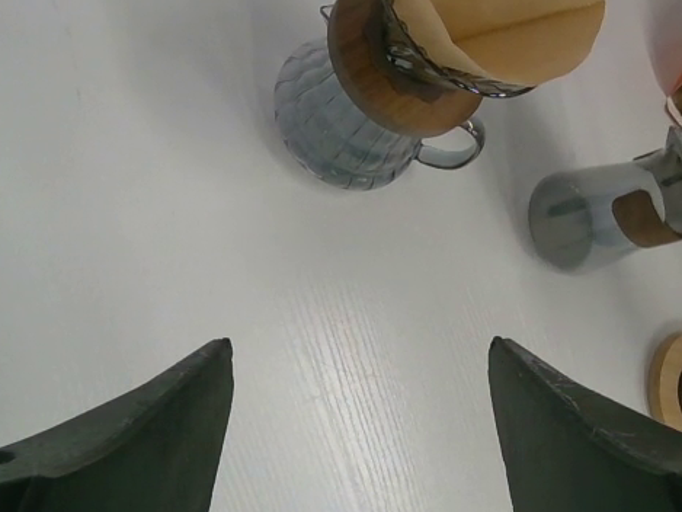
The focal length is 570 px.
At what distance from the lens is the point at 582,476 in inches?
3.30

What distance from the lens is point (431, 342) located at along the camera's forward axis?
41.6 cm

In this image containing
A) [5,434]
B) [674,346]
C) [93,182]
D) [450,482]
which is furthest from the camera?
[674,346]

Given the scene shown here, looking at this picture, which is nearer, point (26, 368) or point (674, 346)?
point (26, 368)

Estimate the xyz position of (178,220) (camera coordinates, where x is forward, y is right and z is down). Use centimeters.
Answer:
(35.8, -10.0, -2.2)

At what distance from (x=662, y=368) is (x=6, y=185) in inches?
20.90

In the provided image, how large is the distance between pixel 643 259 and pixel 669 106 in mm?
178

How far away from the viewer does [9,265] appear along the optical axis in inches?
12.46

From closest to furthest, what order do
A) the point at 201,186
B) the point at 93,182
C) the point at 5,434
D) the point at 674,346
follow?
the point at 5,434
the point at 93,182
the point at 201,186
the point at 674,346

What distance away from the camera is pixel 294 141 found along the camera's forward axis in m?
0.382

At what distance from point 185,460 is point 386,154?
0.946ft

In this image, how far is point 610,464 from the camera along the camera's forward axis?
7.4 cm

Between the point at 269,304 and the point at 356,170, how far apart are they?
4.16 inches

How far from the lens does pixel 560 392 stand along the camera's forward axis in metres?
0.101

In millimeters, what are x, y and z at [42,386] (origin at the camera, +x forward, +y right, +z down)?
(312, -162, 71)

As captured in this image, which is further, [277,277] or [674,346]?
[674,346]

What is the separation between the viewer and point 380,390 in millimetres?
392

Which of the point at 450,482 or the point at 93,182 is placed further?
the point at 450,482

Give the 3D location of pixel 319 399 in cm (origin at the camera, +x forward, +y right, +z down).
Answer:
(37.3, -1.4, 9.5)

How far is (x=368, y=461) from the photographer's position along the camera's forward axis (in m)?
0.379

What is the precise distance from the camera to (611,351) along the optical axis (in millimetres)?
490

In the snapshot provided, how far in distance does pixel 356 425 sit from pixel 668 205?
0.892 ft

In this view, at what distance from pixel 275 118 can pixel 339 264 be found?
4.30 inches
